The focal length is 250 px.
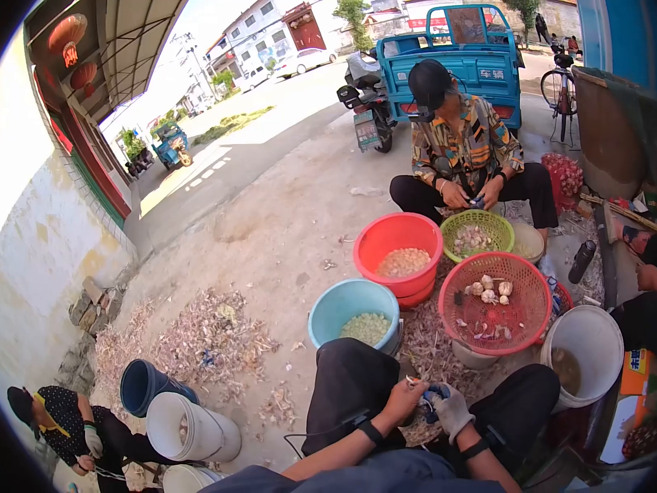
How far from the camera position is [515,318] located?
61.5 centimetres

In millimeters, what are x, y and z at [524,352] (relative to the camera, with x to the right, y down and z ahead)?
(743, 425, 689)

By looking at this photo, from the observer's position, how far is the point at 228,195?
248.7 cm

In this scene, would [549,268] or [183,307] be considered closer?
[549,268]

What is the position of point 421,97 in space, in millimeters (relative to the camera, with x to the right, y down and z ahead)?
(334, -544, 760)

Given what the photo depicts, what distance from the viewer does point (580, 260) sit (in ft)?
2.137

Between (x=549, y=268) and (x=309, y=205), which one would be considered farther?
(x=309, y=205)

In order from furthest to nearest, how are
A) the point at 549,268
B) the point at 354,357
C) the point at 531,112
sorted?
1. the point at 531,112
2. the point at 549,268
3. the point at 354,357

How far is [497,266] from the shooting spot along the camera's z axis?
70.7 cm

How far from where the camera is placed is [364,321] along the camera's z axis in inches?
41.15

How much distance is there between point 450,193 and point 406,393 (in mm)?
760

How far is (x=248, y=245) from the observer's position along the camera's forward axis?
1.812m

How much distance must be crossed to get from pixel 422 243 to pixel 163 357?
5.653 ft

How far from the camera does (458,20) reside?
1306 mm

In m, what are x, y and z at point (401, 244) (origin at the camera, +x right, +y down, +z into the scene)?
(0.337, -0.006, 1.135)

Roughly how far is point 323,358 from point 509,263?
2.148 ft

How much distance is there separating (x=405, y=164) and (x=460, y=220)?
0.988 meters

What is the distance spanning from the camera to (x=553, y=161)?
3.226 feet

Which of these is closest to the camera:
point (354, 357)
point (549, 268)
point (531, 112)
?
point (354, 357)

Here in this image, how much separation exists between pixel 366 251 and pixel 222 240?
1.430m

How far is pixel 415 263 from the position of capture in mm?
1069

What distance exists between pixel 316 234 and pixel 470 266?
40.47 inches

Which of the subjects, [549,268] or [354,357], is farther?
[549,268]
